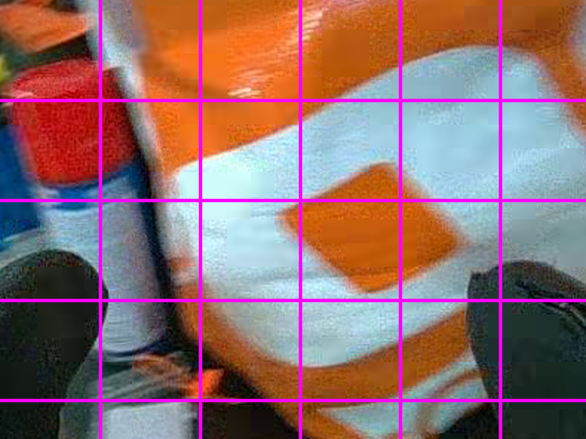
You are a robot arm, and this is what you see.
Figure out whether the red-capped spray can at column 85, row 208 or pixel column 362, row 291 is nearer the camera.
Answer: pixel column 362, row 291
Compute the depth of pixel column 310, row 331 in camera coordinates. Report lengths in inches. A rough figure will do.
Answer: approximately 10 in
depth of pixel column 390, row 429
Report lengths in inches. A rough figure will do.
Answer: approximately 12 in
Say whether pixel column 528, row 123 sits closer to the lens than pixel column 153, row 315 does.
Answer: yes
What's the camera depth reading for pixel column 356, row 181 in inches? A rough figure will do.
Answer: approximately 9 in
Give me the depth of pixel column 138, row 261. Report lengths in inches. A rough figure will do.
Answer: approximately 14 in
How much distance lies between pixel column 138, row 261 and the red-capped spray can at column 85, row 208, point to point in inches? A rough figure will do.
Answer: approximately 2 in
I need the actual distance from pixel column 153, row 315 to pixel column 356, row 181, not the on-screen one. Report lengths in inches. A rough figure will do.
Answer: approximately 7 in
